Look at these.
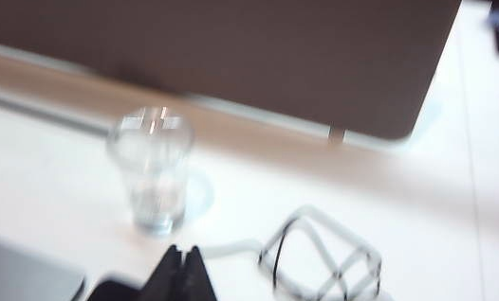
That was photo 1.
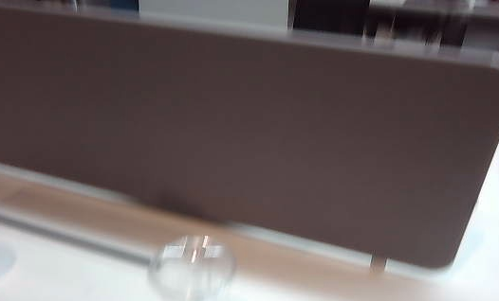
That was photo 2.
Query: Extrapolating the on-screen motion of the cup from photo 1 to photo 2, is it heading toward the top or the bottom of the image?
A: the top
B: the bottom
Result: B
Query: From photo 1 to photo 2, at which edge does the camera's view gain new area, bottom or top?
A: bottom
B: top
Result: B
